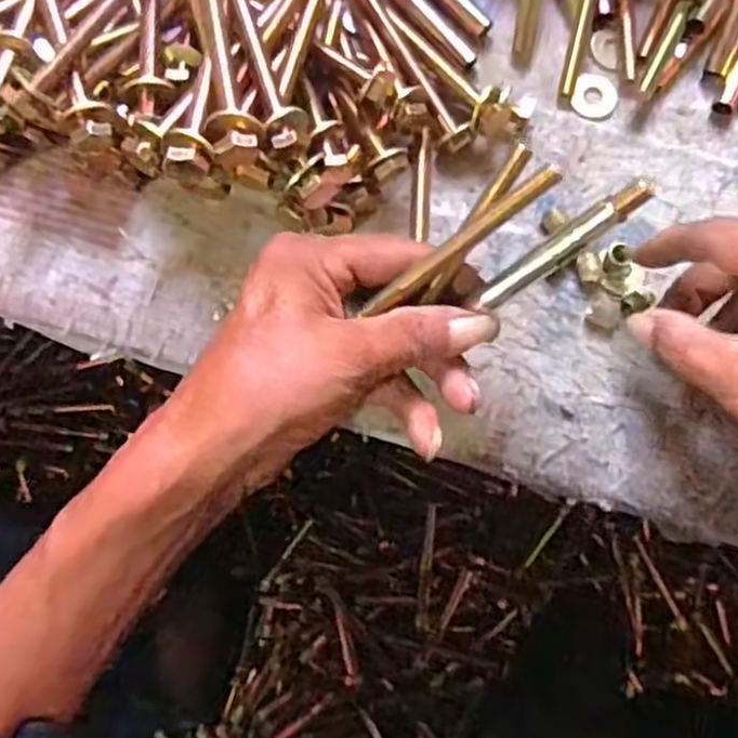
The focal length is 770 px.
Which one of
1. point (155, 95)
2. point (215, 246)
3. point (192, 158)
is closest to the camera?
point (192, 158)

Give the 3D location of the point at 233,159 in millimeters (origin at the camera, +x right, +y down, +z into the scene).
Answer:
(-55, -86, 308)

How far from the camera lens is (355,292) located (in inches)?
12.38

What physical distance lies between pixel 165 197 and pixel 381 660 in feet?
1.645

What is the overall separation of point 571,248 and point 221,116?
0.486 ft

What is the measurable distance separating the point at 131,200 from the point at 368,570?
415 mm

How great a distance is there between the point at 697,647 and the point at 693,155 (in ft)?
1.895

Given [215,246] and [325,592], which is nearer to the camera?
[215,246]

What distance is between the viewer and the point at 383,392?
0.322 meters

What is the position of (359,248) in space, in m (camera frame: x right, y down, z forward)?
(-0.004, -0.048, 0.301)

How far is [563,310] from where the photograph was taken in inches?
14.91

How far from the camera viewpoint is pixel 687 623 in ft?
2.578

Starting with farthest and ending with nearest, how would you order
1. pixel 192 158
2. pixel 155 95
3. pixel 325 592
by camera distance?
1. pixel 325 592
2. pixel 155 95
3. pixel 192 158

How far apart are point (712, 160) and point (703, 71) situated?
0.049 meters

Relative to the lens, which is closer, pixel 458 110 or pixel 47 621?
pixel 47 621

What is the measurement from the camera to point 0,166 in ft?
1.223

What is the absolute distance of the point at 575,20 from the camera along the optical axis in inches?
15.34

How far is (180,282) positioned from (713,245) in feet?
0.774

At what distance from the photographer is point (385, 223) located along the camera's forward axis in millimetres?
380

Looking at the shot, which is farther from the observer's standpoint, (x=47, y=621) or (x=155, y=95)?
(x=155, y=95)

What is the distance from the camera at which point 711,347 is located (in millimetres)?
304

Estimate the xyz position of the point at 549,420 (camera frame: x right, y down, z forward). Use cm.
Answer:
(8.4, 2.3, 36.4)

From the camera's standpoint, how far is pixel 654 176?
1.285ft
